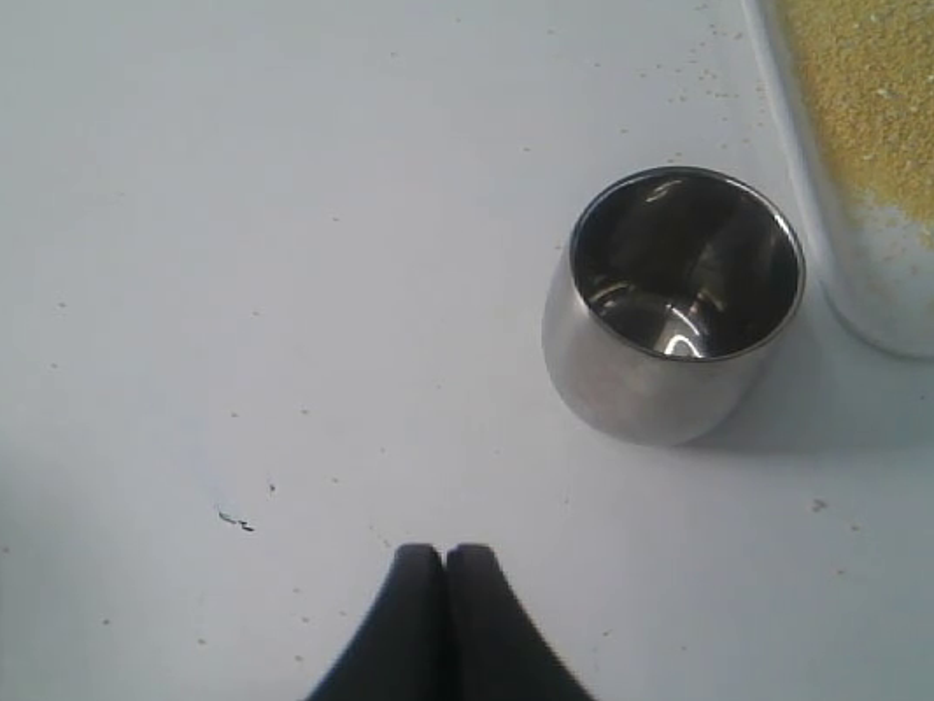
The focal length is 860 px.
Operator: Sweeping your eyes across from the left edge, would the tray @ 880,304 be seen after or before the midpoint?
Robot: after
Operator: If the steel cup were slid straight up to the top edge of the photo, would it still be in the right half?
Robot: yes
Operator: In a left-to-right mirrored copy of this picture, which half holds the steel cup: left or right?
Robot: left
